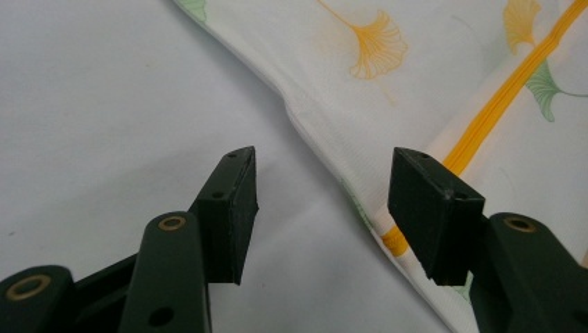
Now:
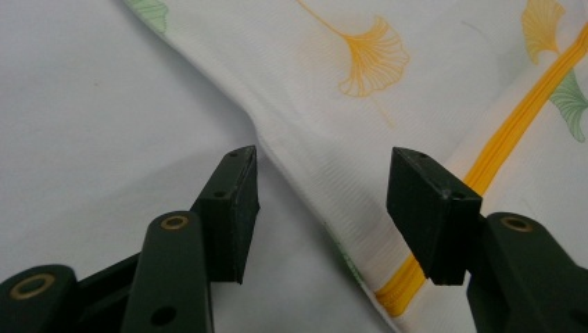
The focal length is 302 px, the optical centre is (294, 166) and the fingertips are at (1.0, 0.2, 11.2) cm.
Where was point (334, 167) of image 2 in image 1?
[348, 136]
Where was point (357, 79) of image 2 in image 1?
[364, 64]
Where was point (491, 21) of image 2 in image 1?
[476, 18]
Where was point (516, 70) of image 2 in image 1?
[498, 59]
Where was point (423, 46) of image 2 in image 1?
[419, 37]
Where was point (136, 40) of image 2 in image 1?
[177, 28]
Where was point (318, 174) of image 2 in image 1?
[336, 141]
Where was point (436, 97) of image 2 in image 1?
[429, 83]
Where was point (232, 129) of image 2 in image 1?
[261, 105]
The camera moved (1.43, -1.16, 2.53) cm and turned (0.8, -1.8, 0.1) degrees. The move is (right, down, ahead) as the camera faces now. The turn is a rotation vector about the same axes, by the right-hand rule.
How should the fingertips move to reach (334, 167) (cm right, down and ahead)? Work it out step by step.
In image 1: (348, 136)
Lens distortion: small
Without the rotation = (348, 136) rotated by (-0.8, 1.8, -0.1) degrees = (358, 140)
Parallax in y = 140 − 167 = -27 px
Pixels from centre = 140 − 166 = -26 px
Depth = (focal length × move down − pixels from centre × move ahead) / parallax = (302 × (-1.16) − (-26) × 2.53) / (-27) = (-350.32 − (-65.78)) / (-27) = -284.54 / (-27) = 10.5 cm
Right of the camera = (x − centre x) × depth / focal length = (334 − 294) × 10.5 / 302 = 1.4 cm
Down from the camera = (y − centre y) × depth / focal length = (167 − 166) × 10.5 / 302 = 0.0 cm
Offset = (right, down, depth) − fingertips = (1.4, 0.0, 10.5) − (1.0, 0.2, 11.2) = (0.4, -0.2, -0.7) cm
Would the fingertips close on that exact spot? yes
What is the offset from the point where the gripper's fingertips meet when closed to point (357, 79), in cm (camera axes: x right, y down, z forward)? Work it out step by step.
In image 1: (364, 64)
Lens distortion: small
Without the rotation = (364, 64) rotated by (-0.8, 1.8, -0.1) degrees = (374, 68)
Parallax in x = 374 − 357 = 17 px
Pixels from centre = 374 − 294 = 80 px
Depth = (focal length × move right − pixels from centre × move ahead) / parallax = (302 × 1.43 − 80 × 2.53) / 17 = (431.86 − 202.4) / 17 = 229.46 / 17 = 13.5 cm
Right of the camera = (x − centre x) × depth / focal length = (357 − 294) × 13.5 / 302 = 2.8 cm
Down from the camera = (y − centre y) × depth / focal length = (79 − 166) × 13.5 / 302 = -3.9 cm
Offset = (right, down, depth) − fingertips = (2.8, -3.9, 13.5) − (1.0, 0.2, 11.2) = (1.8, -4.1, 2.3) cm
Would the fingertips close on that exact spot? no
